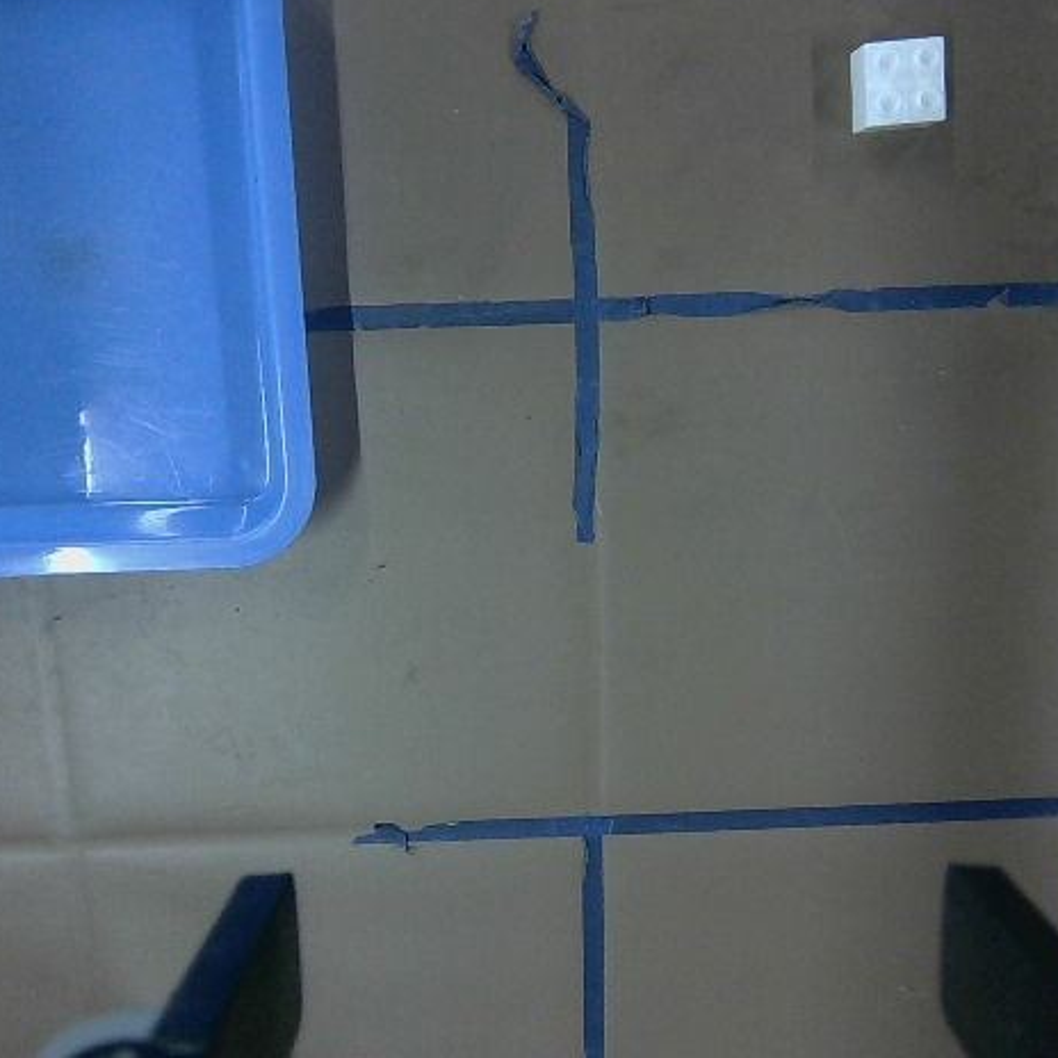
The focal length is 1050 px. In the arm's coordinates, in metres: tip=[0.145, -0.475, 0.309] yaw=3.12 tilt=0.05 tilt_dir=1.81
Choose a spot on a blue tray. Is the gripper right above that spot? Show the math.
Blue tray: pixel (58, 372)
Spot straight below the gripper: (556, 542)
Error right in the image ~ -0.214 m
Error up in the image ~ 0.077 m
Image right, in the arm's axes = (cos(yaw), sin(yaw)) = (cos(3.12), sin(3.12)) = (-1.000, 0.022)
Image up, in the arm's axes = (-sin(yaw), cos(yaw)) = (-0.022, -1.000)
Move = error right * image right + error up * image up = -0.214 * (-1.000, 0.022) + 0.077 * (-0.022, -1.000) = (0.212, -0.082) m
Target = tip + move = (0.145, -0.475) + (0.212, -0.082) = (0.357, -0.557) m
Length of the move = sqrt(0.212**2 + (-0.082)**2) = 0.227 m
Lined up (within 0.02 m)? 0.227 >= 0.02, so no
